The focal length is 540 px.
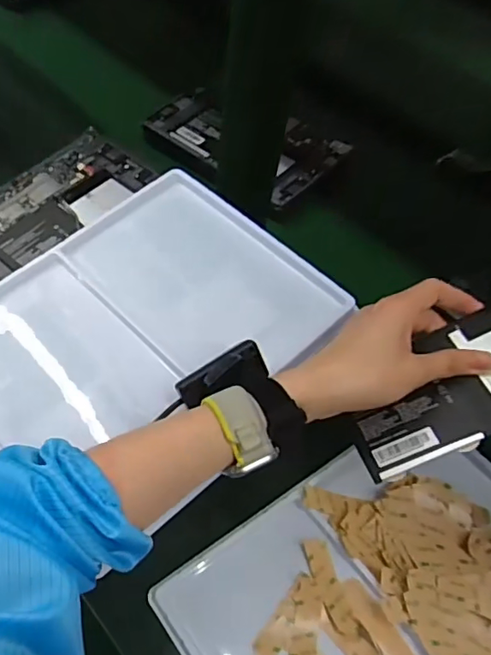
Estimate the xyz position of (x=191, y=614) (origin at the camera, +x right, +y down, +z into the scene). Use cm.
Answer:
(-4.8, 24.8, 43.0)

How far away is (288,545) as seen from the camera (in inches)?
18.62

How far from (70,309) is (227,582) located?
28.2 cm

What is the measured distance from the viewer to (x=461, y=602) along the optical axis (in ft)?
1.485

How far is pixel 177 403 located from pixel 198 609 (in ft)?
0.599

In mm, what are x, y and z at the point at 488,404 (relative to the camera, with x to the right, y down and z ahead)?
(166, 62, 418)

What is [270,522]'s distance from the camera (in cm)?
48.5

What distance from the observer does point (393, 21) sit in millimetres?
1392

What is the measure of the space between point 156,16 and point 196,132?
0.586 m

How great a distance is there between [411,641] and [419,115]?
796mm

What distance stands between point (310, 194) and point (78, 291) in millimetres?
370

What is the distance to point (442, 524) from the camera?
0.496 meters

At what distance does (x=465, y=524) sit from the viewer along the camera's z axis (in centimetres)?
49.9

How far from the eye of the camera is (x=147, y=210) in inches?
21.96

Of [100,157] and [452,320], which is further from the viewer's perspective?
[100,157]

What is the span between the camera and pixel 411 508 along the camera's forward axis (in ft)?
1.639

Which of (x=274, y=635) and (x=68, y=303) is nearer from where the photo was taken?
(x=274, y=635)

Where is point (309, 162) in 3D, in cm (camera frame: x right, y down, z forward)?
(7.2, -20.7, 78.9)

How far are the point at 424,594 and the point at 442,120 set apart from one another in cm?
74.2

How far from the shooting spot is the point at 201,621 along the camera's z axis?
1.409ft

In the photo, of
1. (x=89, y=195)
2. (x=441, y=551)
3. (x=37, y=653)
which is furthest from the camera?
(x=89, y=195)

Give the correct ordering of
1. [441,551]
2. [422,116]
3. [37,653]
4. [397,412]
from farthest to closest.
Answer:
1. [422,116]
2. [441,551]
3. [397,412]
4. [37,653]

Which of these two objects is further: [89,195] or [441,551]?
[89,195]
